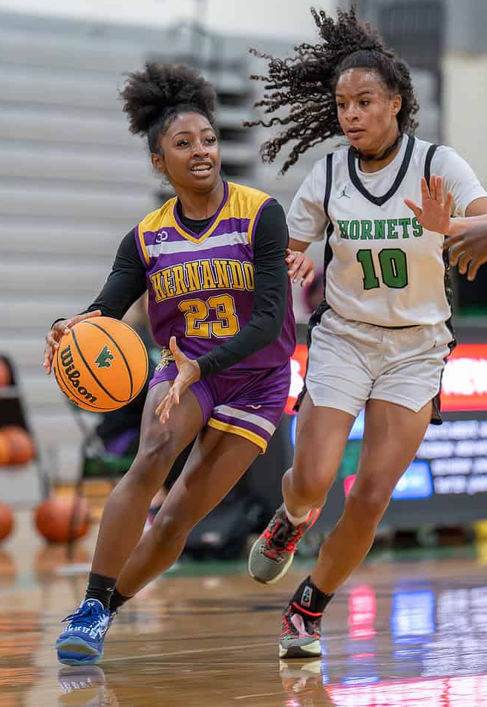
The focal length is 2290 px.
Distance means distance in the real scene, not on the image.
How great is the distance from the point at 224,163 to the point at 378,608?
16296mm

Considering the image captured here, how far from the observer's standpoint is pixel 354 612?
9463 mm

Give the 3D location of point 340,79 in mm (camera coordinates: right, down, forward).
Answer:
(309, -873, 7307)

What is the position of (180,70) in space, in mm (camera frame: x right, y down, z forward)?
(-214, -954, 7713)

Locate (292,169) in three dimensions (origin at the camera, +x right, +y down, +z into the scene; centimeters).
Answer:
(57, -212, 2639)

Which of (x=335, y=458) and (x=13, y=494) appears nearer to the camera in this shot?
(x=335, y=458)

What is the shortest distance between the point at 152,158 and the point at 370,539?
1.44 meters

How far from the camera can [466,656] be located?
703 centimetres

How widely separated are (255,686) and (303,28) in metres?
19.1

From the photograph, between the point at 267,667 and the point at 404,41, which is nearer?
the point at 267,667

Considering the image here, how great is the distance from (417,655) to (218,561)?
6517 mm

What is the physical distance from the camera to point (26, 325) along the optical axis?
24.0m

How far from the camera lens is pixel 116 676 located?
6.67 metres

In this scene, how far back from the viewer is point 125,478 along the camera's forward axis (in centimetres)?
709

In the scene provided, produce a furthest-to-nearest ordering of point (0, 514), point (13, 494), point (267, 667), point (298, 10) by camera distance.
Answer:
point (298, 10)
point (13, 494)
point (0, 514)
point (267, 667)

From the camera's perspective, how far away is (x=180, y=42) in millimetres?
25008

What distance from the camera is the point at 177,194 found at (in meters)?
7.56

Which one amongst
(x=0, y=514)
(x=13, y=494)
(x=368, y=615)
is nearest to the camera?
(x=368, y=615)

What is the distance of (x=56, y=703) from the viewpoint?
5916 mm

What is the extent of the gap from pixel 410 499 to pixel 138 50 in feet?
41.4

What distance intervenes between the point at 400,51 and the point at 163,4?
13.3 feet

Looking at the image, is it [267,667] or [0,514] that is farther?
[0,514]

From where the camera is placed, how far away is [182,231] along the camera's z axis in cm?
737
